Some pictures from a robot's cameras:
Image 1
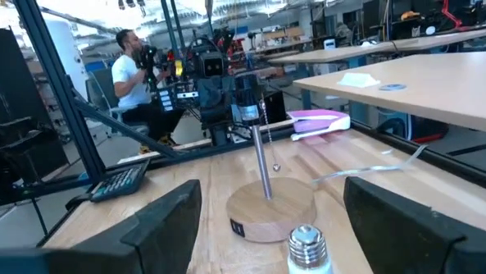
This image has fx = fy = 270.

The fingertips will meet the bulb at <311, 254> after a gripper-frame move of 3.7 cm right, 8.4 cm down and 5.5 cm forward.
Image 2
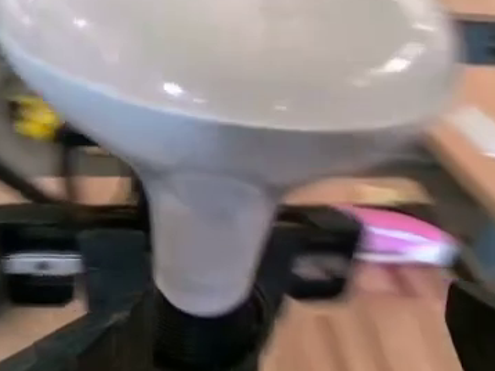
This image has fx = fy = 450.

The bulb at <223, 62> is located 5.9 cm from the end effector's fingertips.
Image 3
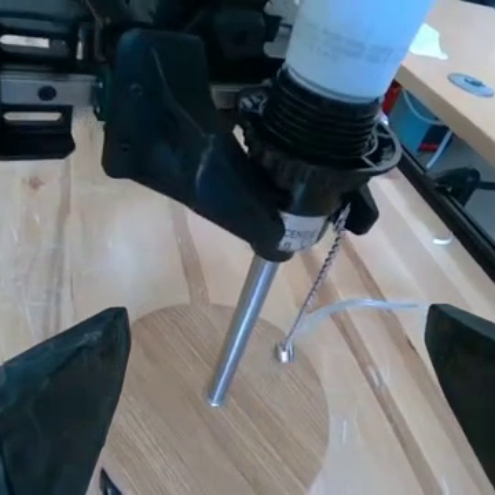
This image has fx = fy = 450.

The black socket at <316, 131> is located 6.3 cm from the end effector's fingertips.
